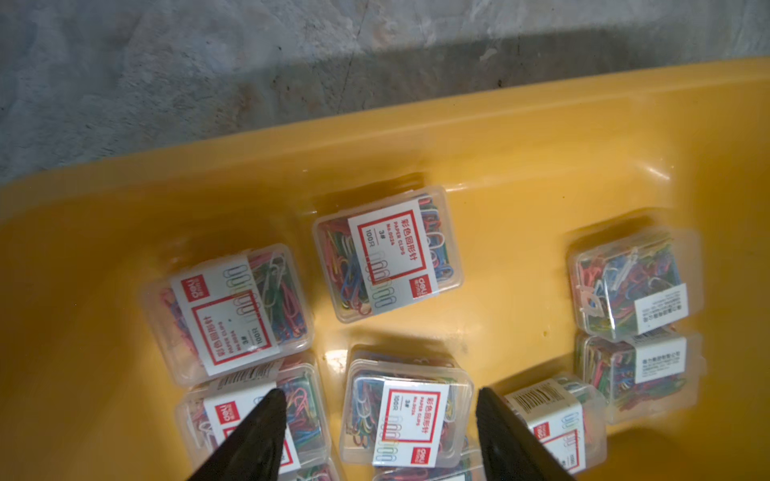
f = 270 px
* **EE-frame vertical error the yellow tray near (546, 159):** up 0.06 meters
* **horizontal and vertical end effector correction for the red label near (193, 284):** left 0.09 meters / up 0.02 meters
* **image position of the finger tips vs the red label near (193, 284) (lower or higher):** lower
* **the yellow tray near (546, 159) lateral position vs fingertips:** right 0.10 meters
